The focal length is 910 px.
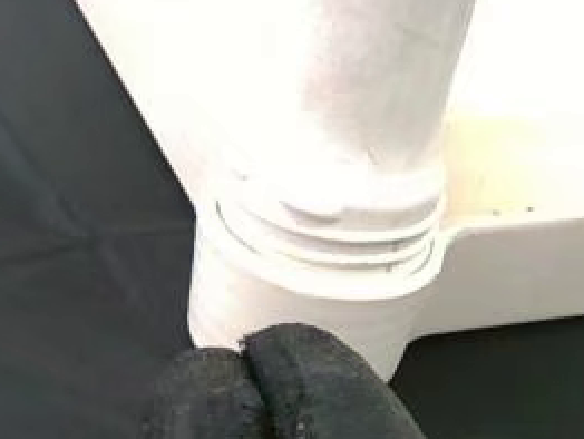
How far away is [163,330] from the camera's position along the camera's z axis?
186 mm

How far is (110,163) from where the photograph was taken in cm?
24.0

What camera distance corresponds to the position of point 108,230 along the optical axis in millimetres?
214

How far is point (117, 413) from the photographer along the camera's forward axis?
0.163 m

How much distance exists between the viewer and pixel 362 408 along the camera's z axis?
0.228 ft

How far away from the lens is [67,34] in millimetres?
300

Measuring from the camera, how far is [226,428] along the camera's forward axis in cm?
6.7

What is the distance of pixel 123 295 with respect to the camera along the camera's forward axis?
0.194 metres

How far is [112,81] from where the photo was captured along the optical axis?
0.916ft
